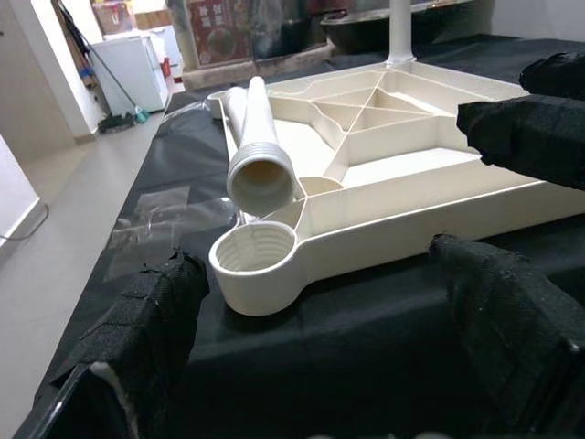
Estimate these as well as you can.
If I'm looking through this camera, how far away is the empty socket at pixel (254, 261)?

approx. 0.247 m

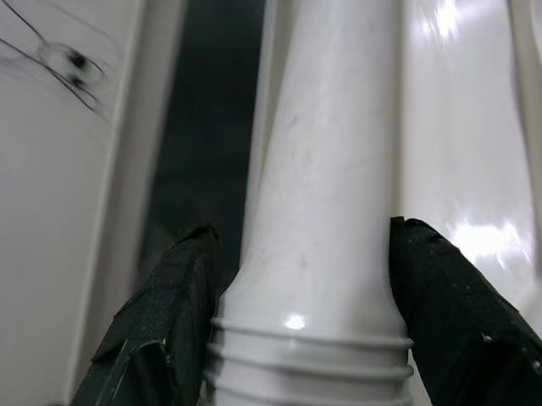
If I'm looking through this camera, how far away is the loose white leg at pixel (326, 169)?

approx. 0.081 m

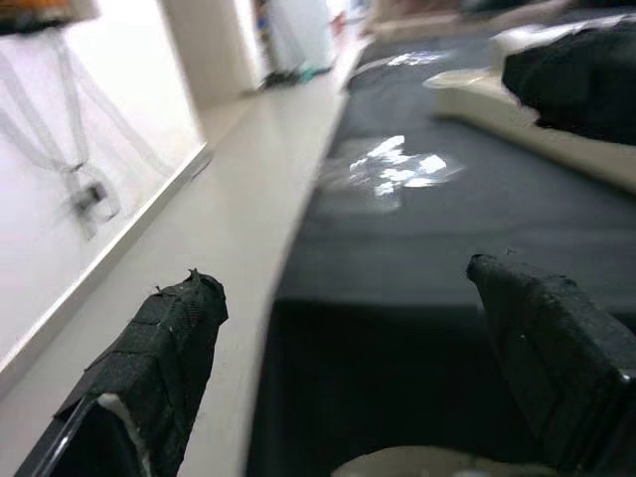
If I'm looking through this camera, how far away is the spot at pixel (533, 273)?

approx. 0.083 m

